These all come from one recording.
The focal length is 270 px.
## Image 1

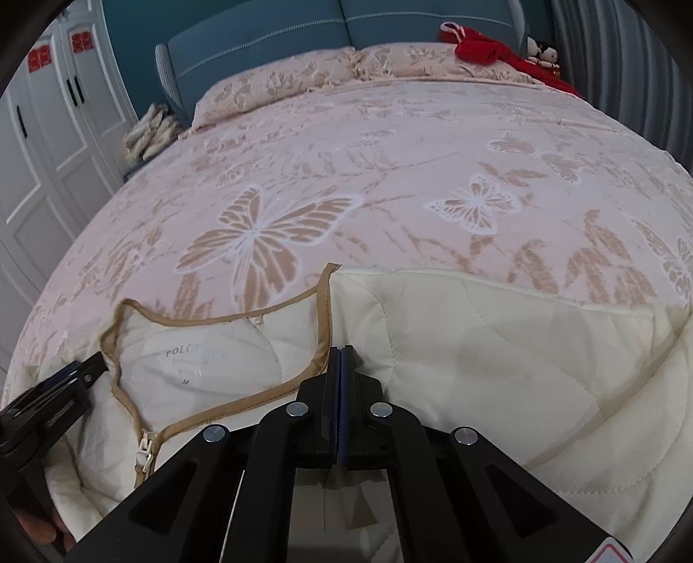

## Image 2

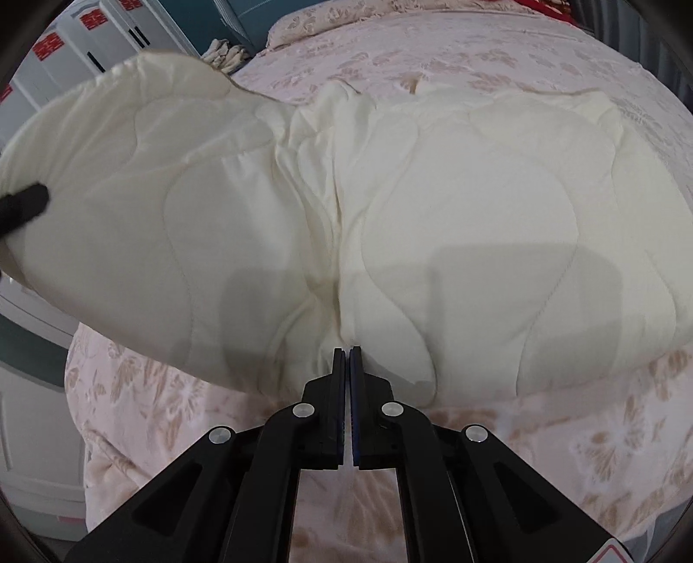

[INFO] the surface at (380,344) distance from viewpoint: 122 millimeters
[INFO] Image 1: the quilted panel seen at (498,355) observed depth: 94 millimeters
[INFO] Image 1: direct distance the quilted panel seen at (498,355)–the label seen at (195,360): 148 millimeters
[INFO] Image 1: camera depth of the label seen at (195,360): 127 millimeters
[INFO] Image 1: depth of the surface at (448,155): 220 millimeters
